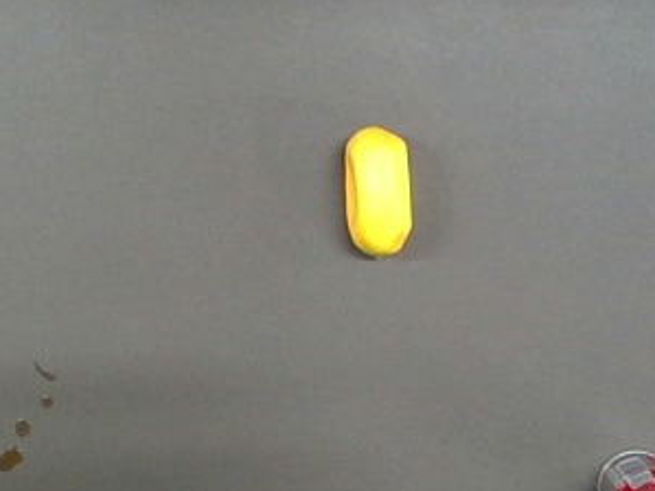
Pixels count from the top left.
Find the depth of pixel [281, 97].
576 mm
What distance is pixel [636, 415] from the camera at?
603 mm
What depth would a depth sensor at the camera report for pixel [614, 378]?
599 mm
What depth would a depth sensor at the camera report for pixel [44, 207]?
585 mm
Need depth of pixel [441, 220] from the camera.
586 mm
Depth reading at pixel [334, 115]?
577 mm
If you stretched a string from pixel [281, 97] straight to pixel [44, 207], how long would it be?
180 mm
